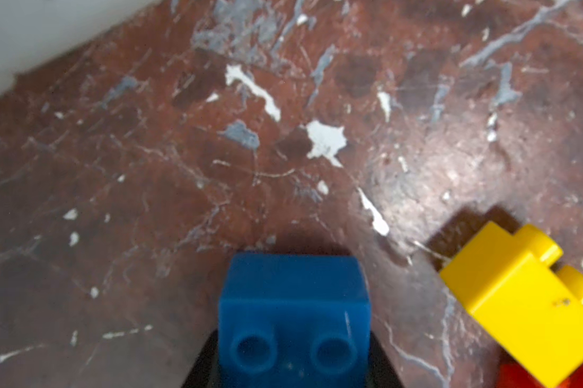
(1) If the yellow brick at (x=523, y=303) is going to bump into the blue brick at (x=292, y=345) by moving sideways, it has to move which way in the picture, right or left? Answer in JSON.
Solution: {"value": "left"}
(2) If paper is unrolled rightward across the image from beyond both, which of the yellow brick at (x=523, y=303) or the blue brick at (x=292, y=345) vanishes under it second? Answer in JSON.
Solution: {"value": "the yellow brick"}
